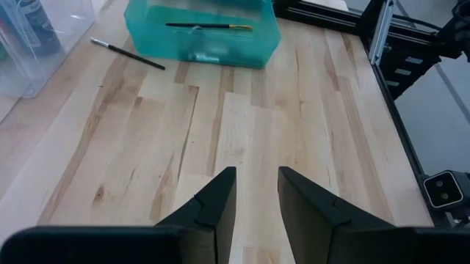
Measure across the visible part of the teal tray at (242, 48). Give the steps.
Real size ~ 24.5 cm
Edges: (130, 34), (279, 34)
Size in pixels = 279 - 130 = 149 px
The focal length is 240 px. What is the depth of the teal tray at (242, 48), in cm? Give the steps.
Depth = focal length * real size / size in pixels = 240 * 24.5 / 149 = 39.5 cm
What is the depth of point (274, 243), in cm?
27.9
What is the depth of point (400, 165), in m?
0.385
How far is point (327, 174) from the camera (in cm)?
34.8
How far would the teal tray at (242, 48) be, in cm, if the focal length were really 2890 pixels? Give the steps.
Depth = focal length * real size / size in pixels = 2890 * 24.5 / 149 = 475.2 cm
